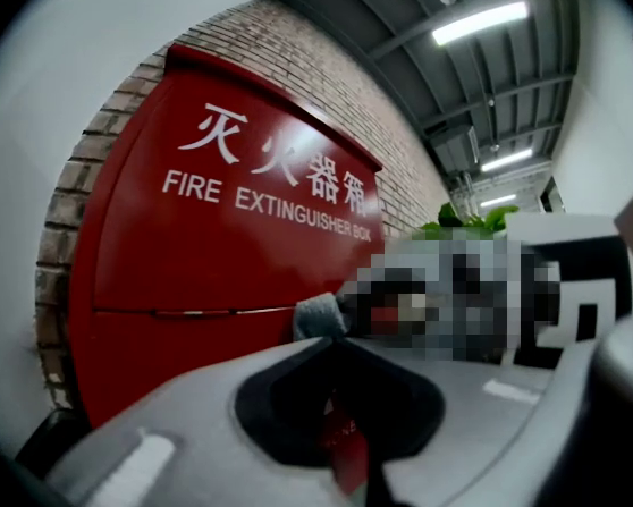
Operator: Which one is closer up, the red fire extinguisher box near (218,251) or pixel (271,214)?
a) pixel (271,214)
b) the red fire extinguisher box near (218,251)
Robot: b)
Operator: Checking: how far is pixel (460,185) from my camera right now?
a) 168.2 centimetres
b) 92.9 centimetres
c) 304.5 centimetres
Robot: c)
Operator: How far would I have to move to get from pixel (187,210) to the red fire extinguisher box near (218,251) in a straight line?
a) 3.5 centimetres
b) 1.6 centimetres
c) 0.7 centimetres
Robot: a)
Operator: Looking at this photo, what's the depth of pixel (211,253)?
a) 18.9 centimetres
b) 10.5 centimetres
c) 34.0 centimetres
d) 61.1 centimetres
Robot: b)
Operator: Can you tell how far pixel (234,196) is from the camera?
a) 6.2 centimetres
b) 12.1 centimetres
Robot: b)
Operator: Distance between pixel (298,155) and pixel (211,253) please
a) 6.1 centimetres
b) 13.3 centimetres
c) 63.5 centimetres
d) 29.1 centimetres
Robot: b)
